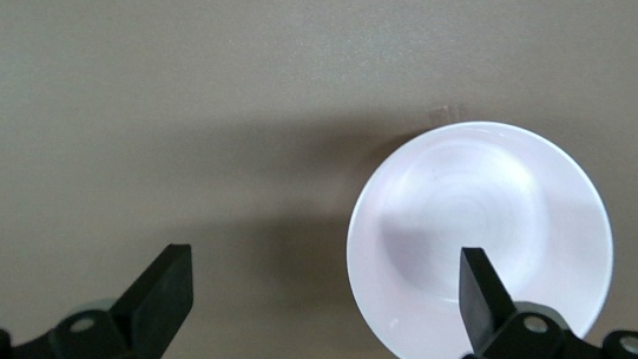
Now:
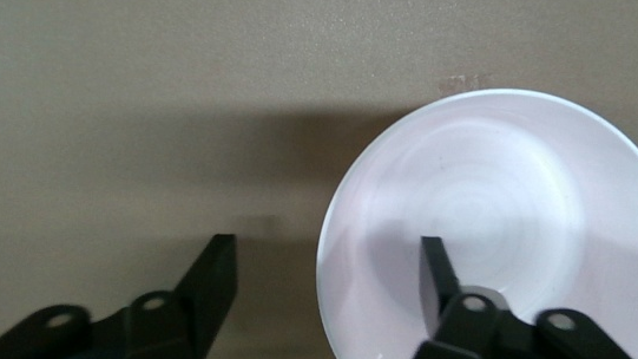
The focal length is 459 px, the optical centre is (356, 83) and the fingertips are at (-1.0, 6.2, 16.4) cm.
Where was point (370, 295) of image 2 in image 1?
[388, 277]
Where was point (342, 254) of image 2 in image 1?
[365, 247]
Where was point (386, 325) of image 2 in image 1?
[401, 298]
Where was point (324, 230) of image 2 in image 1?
[351, 231]
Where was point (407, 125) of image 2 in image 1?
[407, 149]
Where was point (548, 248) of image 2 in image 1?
[522, 233]
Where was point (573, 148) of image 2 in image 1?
[532, 157]
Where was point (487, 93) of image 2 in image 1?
[467, 125]
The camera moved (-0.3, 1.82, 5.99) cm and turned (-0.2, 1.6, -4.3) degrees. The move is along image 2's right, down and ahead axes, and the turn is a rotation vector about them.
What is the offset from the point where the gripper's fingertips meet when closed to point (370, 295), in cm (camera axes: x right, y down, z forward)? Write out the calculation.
Match in image 1: (388, 277)
Lens distortion: small
With the camera's turn undone = (388, 277) rotated by (0.2, -1.6, 4.3) degrees = (361, 276)
Shift in y = 276 - 295 = -19 px
Pixels from centre = 276 - 83 = 193 px
Depth = (focal length × move down - pixels from centre × move ahead) / shift = (459 × 1.82 - 193 × 5.99) / (-19) = (835.38 - 1156.07) / (-19) = -320.69 / (-19) = 16.9 cm
Right of the camera = (x - centre x) × depth / focal length = (370 - 356) × 16.9 / 459 = 0.5 cm
Down from the camera = (y - centre y) × depth / focal length = (295 - 83) × 16.9 / 459 = 7.8 cm
Offset = (right, down, depth) - fingertips = (0.5, 7.8, 16.9) - (-1.0, 6.2, 16.4) = (1.5, 1.6, 0.5) cm
Would the fingertips close on that exact spot? no
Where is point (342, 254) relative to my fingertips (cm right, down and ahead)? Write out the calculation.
Match in image 1: (365, 247)
Lens distortion: small
With the camera's turn undone = (365, 247) rotated by (0.2, -1.6, 4.3) degrees = (340, 245)
Shift in y = 245 - 254 = -9 px, too small to triangulate
Depth by eye ≈ 17.2 cm
Right of the camera = (x - centre x) × depth / focal length = (342 - 356) × 17.2 / 459 = -0.5 cm
Down from the camera = (y - centre y) × depth / focal length = (254 - 83) × 17.2 / 459 = 6.4 cm
Offset = (right, down, depth) - fingertips = (-0.5, 6.4, 17.2) - (-1.0, 6.2, 16.4) = (0.5, 0.2, 0.8) cm
Would the fingertips close on that exact spot? maybe
